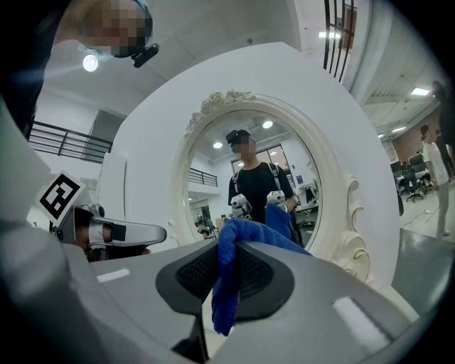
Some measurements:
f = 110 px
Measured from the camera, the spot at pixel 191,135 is 40 centimetres away.
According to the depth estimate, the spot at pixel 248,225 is 10 centimetres from the camera.
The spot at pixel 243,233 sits 10 centimetres from the camera.
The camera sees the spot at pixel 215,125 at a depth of 41 centimetres.
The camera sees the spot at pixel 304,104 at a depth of 23 centimetres.
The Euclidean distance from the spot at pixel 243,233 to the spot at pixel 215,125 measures 44 centimetres.
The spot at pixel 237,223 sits 11 centimetres from the camera.
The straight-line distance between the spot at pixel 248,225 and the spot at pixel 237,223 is 1 centimetre.
